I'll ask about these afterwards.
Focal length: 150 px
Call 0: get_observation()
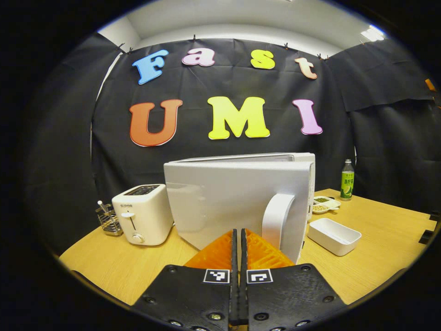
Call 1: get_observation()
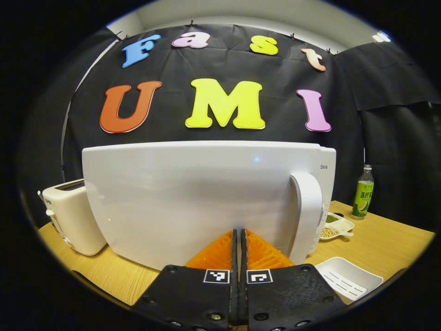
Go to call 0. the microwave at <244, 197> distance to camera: 0.161 meters
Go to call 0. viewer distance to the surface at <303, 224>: 0.116 meters
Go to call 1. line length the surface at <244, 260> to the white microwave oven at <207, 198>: 0.080 meters
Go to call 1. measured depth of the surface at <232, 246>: 0.110 meters
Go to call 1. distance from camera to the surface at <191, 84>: 0.561 meters
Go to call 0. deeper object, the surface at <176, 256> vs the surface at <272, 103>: the surface at <272, 103>
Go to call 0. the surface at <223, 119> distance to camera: 0.751 meters
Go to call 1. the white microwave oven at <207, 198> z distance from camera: 0.146 meters
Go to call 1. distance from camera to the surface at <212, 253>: 0.098 meters
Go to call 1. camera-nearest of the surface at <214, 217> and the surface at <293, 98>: the surface at <214, 217>
